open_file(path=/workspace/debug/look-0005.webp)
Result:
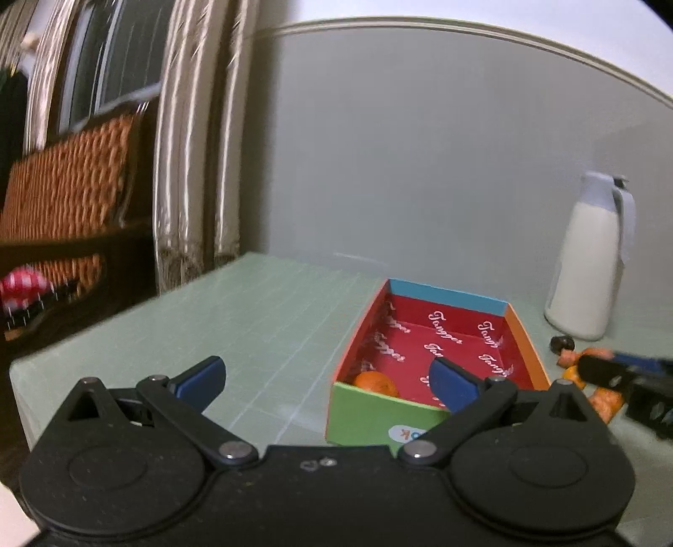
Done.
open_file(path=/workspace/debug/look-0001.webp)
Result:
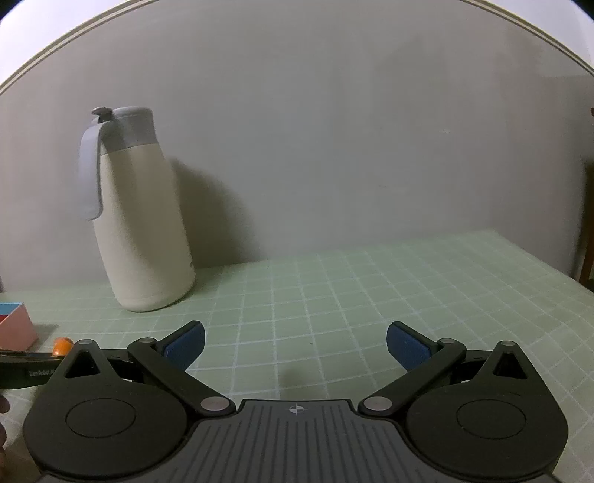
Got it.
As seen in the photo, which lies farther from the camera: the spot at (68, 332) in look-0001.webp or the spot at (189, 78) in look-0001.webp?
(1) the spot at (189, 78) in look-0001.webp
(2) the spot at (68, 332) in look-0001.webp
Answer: 1
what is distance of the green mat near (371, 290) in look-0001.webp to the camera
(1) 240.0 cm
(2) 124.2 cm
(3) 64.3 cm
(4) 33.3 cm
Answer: 4
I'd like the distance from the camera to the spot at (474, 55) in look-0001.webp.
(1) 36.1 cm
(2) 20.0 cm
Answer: 1
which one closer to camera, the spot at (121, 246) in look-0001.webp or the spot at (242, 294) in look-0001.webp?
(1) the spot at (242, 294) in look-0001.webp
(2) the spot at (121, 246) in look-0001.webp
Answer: 2
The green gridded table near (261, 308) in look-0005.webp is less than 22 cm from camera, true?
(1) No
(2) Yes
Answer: 1
